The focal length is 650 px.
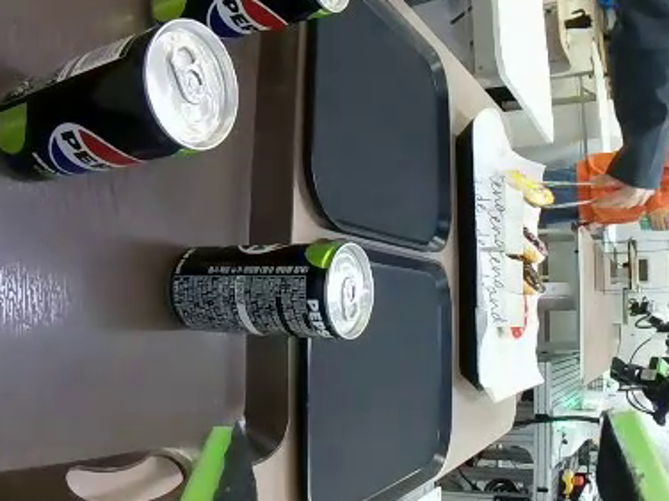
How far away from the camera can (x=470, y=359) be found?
0.873 meters

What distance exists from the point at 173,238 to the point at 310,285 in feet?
0.373

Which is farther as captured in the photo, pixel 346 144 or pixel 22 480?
pixel 346 144

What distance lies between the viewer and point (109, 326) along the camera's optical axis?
34.4 cm

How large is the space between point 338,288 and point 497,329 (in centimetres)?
62.1

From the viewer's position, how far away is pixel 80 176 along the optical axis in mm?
330

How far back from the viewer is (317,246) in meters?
0.336

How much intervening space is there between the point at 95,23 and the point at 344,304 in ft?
0.694

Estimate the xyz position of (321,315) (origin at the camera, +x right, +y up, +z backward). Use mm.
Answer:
(-7, -33, -328)

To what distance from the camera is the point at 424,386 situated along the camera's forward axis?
73.4 cm

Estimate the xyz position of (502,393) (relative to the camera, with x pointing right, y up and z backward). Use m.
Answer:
(0.248, -0.216, -0.925)

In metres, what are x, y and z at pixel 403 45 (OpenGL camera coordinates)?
(0.078, 0.241, -0.728)

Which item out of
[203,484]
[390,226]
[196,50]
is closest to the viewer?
[203,484]

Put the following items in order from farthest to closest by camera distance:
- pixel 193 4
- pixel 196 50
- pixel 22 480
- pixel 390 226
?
pixel 390 226
pixel 193 4
pixel 22 480
pixel 196 50

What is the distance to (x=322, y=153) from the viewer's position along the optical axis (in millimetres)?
561

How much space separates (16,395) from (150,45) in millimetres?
183

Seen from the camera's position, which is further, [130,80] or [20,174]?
[20,174]

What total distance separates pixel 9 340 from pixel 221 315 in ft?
0.407

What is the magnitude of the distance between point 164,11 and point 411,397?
0.493 m

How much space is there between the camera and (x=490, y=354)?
865 mm

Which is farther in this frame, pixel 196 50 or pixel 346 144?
pixel 346 144

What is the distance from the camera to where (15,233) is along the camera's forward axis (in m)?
0.292

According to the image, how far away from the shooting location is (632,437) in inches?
4.37
